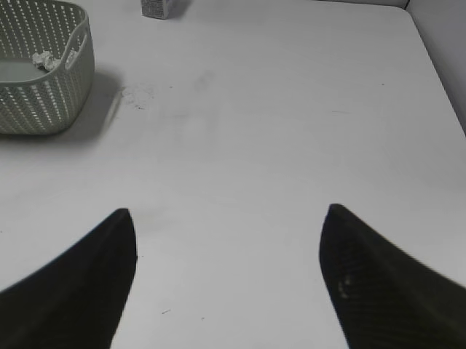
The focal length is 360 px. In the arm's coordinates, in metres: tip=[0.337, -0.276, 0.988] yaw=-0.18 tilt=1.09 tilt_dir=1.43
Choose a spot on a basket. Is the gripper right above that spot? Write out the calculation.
Basket: pixel (44, 79)
Spot straight below the gripper: below the image
Error right in the image ≈ -0.172 m
Error up in the image ≈ 0.209 m
Image right, in the arm's axes = (cos(yaw), sin(yaw)) = (cos(-0.18), sin(-0.18)) = (0.984, -0.179)
Image up, in the arm's axes = (-sin(yaw), cos(yaw)) = (0.179, 0.984)
Move = error right · image right + error up · image up = -0.172 · (0.984, -0.179) + 0.209 · (0.179, 0.984) = (-0.132, 0.236) m
New position = tip + move = (0.337, -0.276) + (-0.132, 0.236) = (0.205, -0.040) m
Distance to move = √((-0.132)² + 0.236²) = 0.270 m
Lined up (within 0.02 m)? 0.270 ≥ 0.02, so no
